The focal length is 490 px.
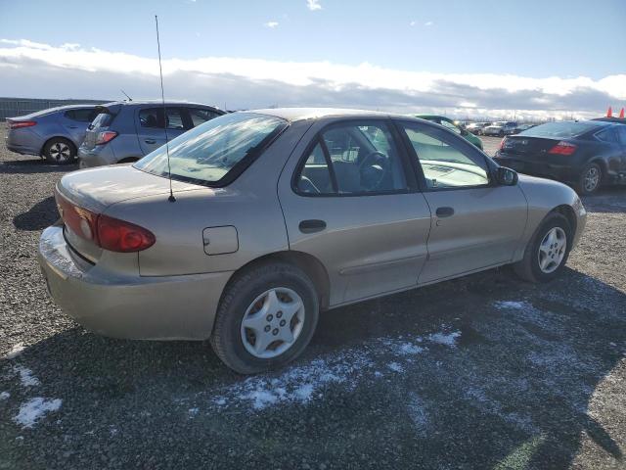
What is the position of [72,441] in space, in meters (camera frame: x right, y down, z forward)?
(-1.15, 0.99, 2.38)

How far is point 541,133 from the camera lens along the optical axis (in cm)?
1003

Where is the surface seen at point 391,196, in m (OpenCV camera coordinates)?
(0.54, -0.27, 3.42)

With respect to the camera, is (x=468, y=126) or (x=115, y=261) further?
(x=468, y=126)

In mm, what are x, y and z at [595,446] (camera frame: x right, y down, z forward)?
(1450, 1083, 2543)

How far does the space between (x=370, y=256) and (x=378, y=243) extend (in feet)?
0.33

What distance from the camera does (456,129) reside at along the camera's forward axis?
14.3 metres

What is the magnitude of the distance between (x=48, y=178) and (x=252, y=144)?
26.2ft

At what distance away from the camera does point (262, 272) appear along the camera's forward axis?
9.36ft

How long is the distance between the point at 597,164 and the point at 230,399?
946 centimetres

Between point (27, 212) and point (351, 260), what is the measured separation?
17.6 feet

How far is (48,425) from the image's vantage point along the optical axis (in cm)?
248

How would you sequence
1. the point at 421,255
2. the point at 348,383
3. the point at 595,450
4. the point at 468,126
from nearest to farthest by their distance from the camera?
the point at 595,450, the point at 348,383, the point at 421,255, the point at 468,126

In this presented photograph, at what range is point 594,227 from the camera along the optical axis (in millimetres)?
7164

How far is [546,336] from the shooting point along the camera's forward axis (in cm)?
372

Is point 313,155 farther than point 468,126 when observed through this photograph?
No

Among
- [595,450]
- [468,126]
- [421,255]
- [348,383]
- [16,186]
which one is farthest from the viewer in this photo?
[468,126]

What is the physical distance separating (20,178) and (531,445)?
389 inches

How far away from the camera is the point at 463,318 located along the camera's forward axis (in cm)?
395

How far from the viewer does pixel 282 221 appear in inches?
113

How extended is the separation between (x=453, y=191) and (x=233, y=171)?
176 cm

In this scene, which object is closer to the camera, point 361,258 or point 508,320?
point 361,258

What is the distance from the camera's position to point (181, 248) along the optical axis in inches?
101
